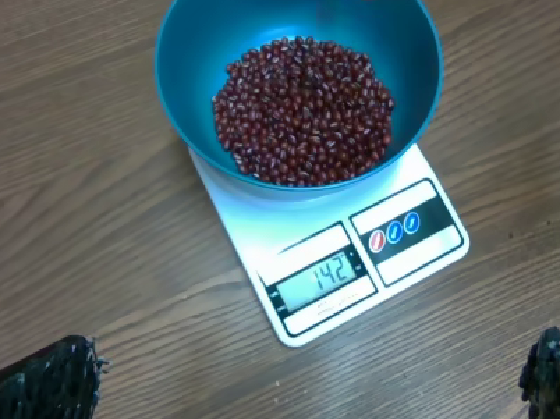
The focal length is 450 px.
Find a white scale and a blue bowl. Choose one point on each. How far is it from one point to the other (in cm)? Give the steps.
White scale: at (336, 249), depth ≈ 31.8 cm
Blue bowl: at (252, 0), depth ≈ 31.4 cm
Gap in the image plane ≈ 18.3 cm
Depth gap = 31.8 − 31.4 = 0.4 cm
Straight-line distance = √(gap in the image plane² + depth gap²) = √(18.3² + 0.4²) = 18.3 cm
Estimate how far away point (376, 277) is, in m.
0.32
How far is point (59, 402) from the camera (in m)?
0.08
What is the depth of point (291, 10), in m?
0.33
